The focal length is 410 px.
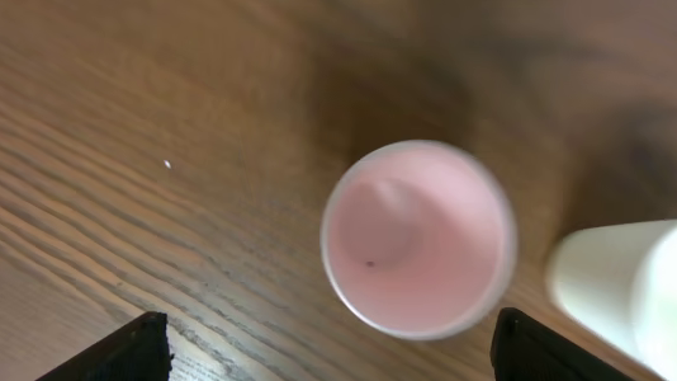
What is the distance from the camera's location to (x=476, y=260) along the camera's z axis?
0.182m

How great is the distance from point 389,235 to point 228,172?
10.4cm

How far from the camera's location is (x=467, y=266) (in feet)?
0.612

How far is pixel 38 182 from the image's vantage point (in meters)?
0.234

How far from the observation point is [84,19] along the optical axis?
24.1cm

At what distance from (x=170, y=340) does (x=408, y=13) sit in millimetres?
245

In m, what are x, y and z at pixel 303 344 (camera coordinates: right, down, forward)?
(-0.021, 0.091, 0.244)

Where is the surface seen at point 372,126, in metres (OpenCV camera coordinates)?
(0.020, -0.039, 0.253)

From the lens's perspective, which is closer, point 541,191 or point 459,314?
point 459,314

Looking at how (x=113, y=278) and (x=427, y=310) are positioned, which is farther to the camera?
(x=113, y=278)

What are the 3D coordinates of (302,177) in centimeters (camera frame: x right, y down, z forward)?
(-2.2, -0.8, 24.8)

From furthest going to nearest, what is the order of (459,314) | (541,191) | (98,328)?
(541,191) → (98,328) → (459,314)

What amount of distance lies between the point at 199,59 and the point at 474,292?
0.200m

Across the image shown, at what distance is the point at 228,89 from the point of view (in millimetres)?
246

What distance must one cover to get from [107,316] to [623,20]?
370mm

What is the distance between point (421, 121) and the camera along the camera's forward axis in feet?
0.839

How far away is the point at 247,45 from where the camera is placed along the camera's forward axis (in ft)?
0.815

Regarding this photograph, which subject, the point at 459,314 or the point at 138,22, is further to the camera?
the point at 138,22

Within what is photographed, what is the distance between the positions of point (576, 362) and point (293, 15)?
0.238 metres

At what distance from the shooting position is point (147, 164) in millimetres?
240

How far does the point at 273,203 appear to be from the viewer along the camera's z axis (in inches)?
9.68

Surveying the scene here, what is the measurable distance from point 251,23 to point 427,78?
11.4 centimetres

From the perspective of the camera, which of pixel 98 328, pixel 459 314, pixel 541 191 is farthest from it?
pixel 541 191
